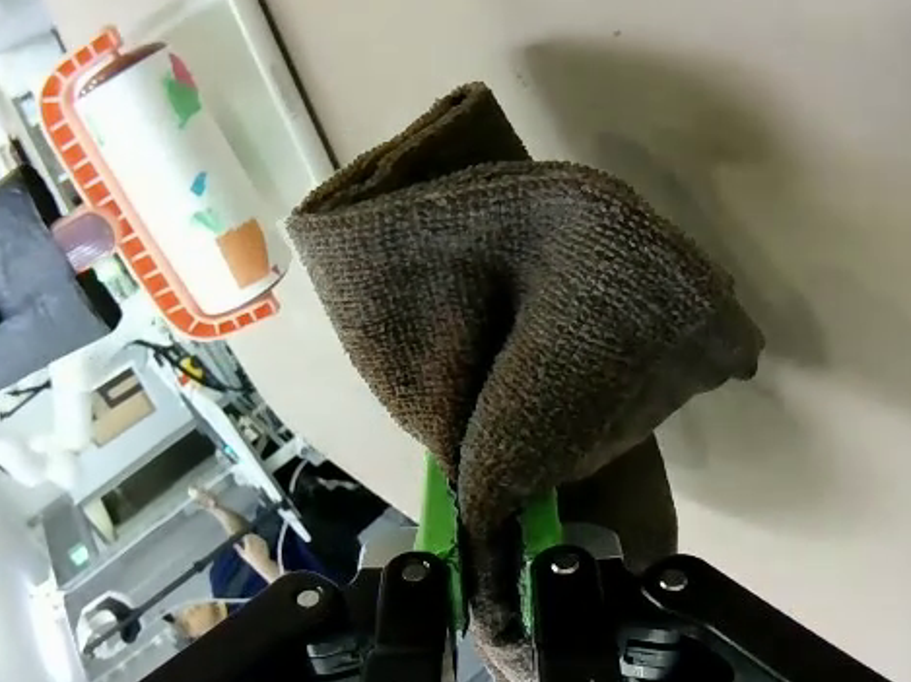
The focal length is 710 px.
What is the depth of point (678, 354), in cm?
11.2
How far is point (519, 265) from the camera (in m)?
0.113
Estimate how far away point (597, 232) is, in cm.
10.6
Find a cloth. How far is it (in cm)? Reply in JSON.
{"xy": [525, 315], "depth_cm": 11.4}
